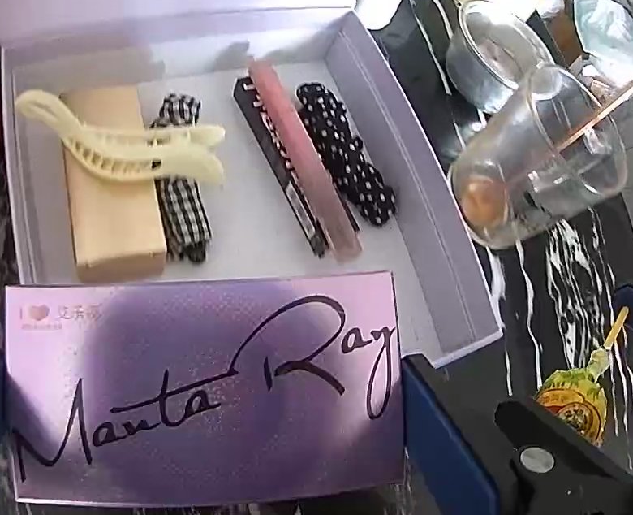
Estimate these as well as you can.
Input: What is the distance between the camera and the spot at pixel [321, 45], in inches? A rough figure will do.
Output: 13 in
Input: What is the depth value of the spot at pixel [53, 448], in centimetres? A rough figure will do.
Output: 9 cm
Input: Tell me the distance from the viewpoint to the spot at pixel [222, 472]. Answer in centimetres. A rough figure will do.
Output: 10 cm
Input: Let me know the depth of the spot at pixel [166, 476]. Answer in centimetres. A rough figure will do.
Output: 10 cm
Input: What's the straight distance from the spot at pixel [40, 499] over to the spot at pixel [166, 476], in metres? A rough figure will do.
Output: 0.03 m
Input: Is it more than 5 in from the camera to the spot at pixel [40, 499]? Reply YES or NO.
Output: NO
